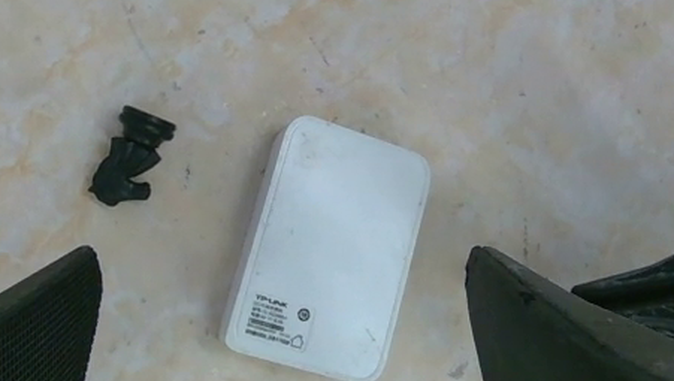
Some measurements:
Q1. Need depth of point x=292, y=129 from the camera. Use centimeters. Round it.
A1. 27 cm

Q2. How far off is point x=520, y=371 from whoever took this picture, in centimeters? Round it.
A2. 12 cm

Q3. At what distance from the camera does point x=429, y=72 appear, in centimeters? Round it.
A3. 32 cm

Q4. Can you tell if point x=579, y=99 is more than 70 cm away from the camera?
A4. no

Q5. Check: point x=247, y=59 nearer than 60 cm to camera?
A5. yes

